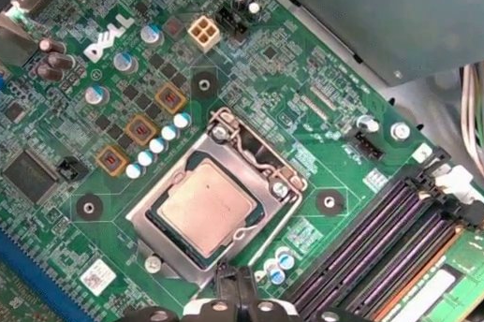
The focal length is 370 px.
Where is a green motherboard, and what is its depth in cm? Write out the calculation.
Location: (280, 79)
Edge pixels: (45, 270), (287, 10)
Size in pixels = √((287 − 45)² + (270 − 10)²) = 355 px
True size ≈ 15.8 cm
Distance = focal length × true size / size in pixels = 370 × 15.8 / 355 = 16.5 cm
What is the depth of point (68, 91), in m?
0.17
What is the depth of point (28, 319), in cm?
13.9
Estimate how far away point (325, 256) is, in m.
0.16
